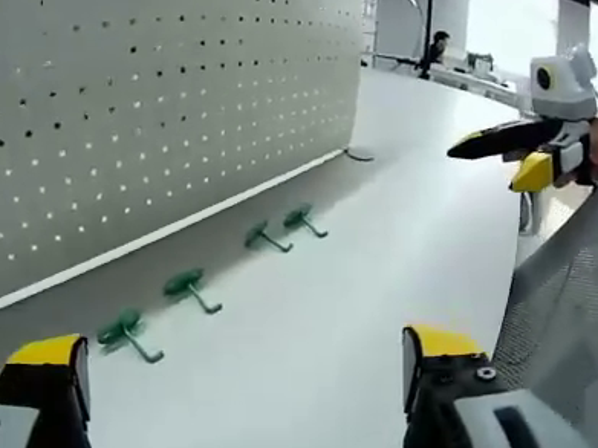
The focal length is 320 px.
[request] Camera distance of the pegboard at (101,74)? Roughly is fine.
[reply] 8 inches.
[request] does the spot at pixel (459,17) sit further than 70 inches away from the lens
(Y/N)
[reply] Y.
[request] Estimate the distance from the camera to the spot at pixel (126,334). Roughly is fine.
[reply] 9 inches.
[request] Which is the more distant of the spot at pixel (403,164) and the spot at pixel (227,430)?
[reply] The spot at pixel (403,164).
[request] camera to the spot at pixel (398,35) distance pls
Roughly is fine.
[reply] 170 inches.
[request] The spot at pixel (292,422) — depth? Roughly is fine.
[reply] 8 inches.
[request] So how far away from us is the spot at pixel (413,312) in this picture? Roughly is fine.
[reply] 12 inches.
